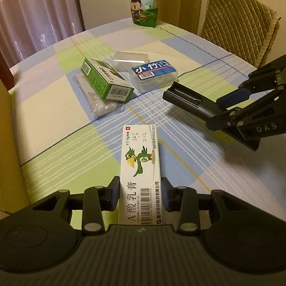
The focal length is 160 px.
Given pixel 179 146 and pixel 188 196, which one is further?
pixel 179 146

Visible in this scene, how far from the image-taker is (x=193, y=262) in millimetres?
42

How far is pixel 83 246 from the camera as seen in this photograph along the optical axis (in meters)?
0.048

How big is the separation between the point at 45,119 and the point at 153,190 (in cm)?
24.7

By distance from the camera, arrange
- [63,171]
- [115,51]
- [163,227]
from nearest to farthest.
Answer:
1. [163,227]
2. [63,171]
3. [115,51]

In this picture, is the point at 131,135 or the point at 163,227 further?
the point at 131,135

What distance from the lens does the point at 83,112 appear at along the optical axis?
0.894 ft

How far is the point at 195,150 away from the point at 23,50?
1.487 meters

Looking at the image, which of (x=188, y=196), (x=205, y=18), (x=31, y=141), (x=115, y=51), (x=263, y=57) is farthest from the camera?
(x=205, y=18)

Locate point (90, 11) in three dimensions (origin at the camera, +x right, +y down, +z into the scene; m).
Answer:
(-0.386, -0.961, 0.871)

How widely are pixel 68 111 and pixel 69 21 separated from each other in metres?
1.283

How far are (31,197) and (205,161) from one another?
0.260 metres

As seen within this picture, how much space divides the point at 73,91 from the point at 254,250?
35.3 centimetres

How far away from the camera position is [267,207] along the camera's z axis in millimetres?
172

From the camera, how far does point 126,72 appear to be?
1.096 ft

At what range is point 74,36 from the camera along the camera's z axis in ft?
1.562

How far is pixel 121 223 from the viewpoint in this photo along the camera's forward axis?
12.5 centimetres

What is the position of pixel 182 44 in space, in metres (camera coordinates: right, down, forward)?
(0.117, -0.286, 0.408)

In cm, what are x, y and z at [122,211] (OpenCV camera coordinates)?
(-1.8, 5.8, 13.0)

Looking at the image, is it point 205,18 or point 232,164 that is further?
point 205,18

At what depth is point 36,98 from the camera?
0.988ft

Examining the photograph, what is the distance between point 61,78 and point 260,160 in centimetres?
43.9

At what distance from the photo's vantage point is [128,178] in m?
0.147
